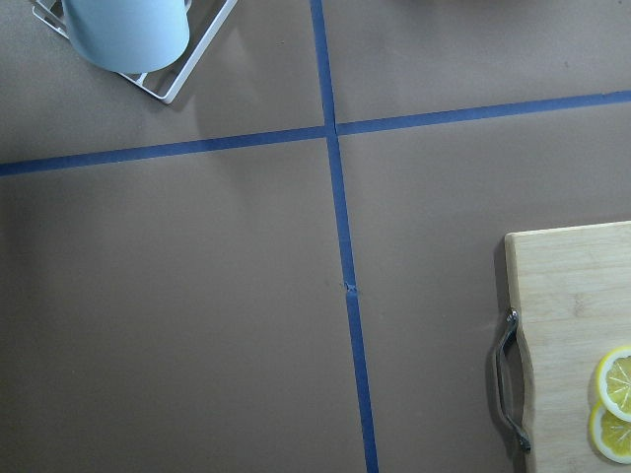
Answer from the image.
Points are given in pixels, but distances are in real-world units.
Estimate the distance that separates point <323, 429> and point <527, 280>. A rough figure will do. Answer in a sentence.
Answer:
A straight line from point <323, 429> to point <527, 280> would be 21 cm long.
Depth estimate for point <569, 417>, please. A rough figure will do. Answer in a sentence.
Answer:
Point <569, 417> has a depth from the camera of 37 cm.
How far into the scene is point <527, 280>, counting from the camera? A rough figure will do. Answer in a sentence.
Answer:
Point <527, 280> has a depth from the camera of 37 cm.
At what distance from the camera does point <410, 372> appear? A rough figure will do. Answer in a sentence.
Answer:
The picture puts point <410, 372> at a depth of 39 cm.
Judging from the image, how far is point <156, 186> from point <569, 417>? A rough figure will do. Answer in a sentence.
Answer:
Going straight from point <156, 186> to point <569, 417> covers 39 cm.
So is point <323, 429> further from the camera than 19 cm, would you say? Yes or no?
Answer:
yes
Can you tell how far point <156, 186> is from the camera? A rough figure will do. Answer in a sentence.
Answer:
Point <156, 186> appears at a camera distance of 39 cm.
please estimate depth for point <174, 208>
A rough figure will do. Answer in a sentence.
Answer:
Along the camera's viewing axis, point <174, 208> is 39 cm out.
